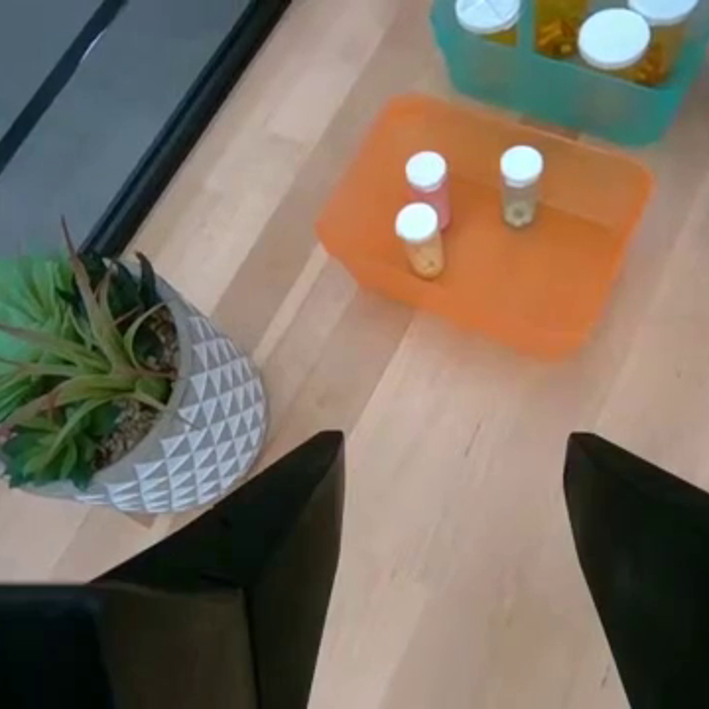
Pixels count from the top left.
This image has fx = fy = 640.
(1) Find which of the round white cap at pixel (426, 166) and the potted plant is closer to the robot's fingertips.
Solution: The potted plant
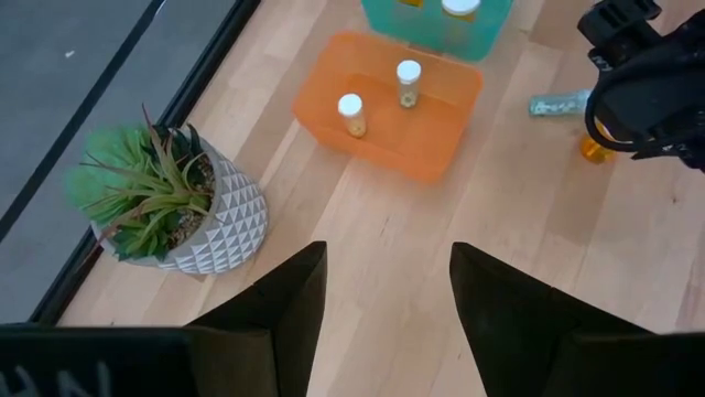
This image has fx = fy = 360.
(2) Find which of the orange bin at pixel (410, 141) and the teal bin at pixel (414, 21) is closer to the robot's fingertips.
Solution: The orange bin
